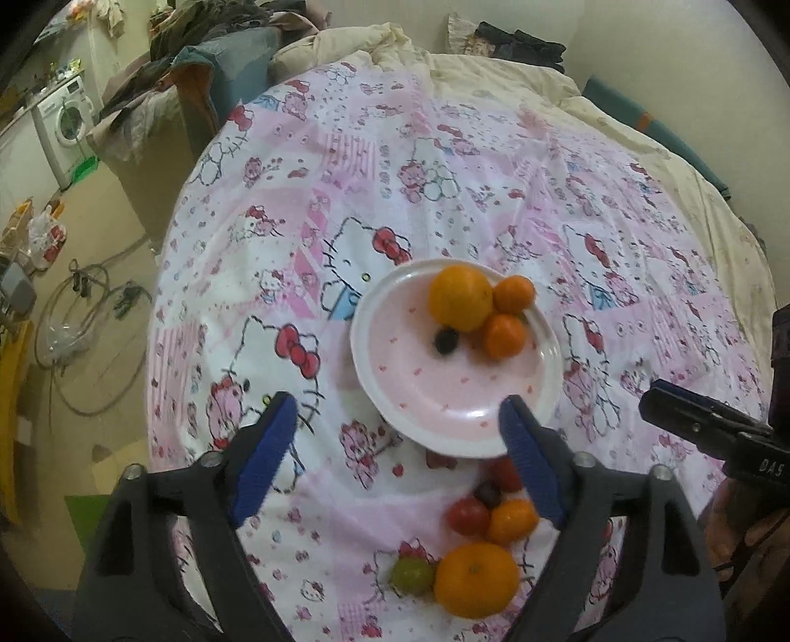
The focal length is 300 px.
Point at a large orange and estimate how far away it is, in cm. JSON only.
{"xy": [459, 295], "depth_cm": 25.7}
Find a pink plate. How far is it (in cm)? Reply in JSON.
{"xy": [443, 402], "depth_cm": 25.1}
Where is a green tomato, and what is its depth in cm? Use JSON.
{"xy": [413, 574], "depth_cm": 15.3}
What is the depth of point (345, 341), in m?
0.253
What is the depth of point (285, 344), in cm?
22.9
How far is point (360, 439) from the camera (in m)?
0.219
